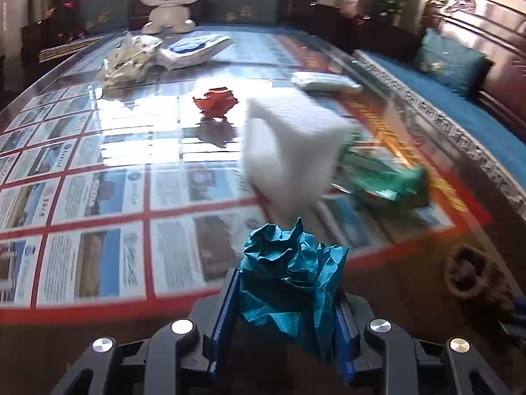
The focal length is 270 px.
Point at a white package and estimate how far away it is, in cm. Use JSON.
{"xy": [293, 139], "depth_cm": 18.1}
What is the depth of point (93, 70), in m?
0.466
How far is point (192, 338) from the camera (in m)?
0.072
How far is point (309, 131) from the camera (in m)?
0.178
